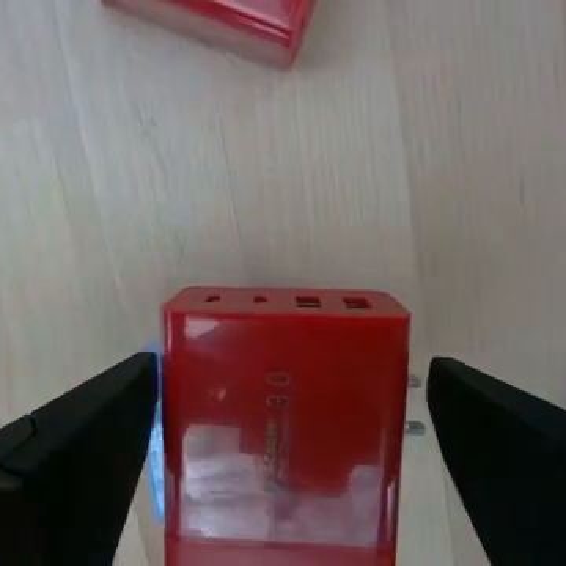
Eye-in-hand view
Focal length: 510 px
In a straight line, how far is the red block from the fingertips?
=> 1.8 centimeters
